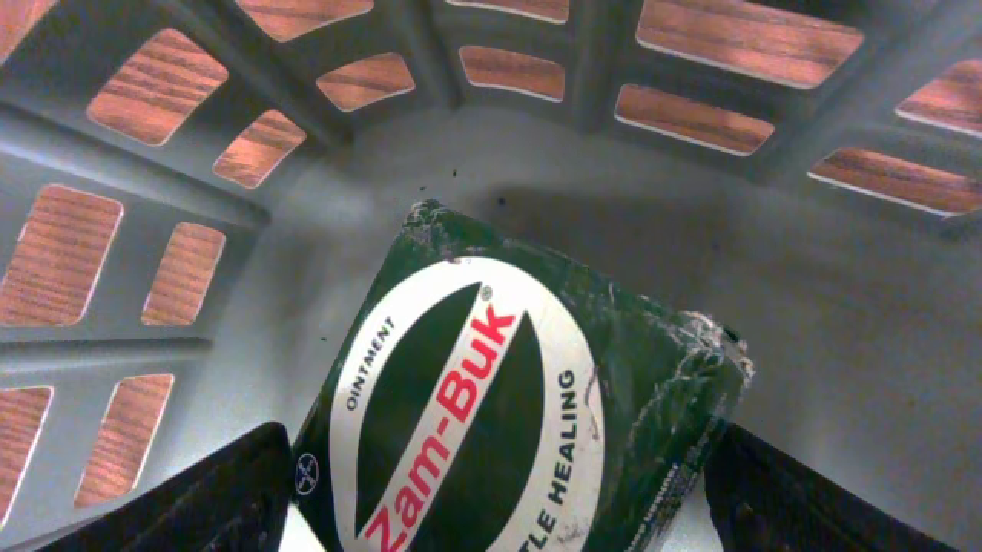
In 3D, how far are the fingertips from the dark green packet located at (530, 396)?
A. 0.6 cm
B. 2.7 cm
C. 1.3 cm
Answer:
B
